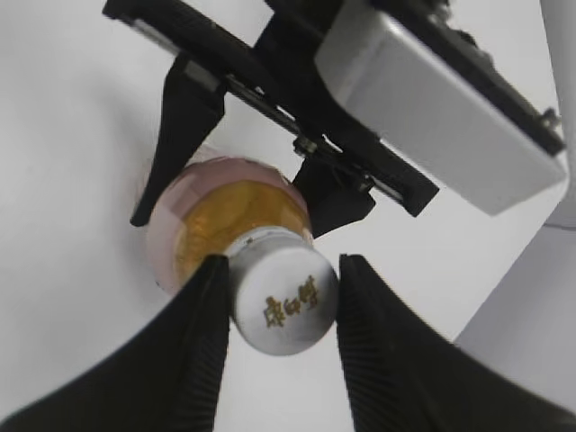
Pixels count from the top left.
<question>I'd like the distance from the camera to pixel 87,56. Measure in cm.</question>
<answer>27.8</answer>
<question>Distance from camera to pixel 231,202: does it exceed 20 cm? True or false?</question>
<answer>False.</answer>
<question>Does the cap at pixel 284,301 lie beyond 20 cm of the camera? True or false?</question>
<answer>False.</answer>
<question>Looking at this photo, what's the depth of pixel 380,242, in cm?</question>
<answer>46.2</answer>
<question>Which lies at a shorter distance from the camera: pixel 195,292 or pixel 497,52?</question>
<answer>pixel 195,292</answer>
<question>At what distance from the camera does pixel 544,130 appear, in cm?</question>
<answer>12.4</answer>
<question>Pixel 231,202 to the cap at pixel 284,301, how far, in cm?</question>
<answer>5.4</answer>
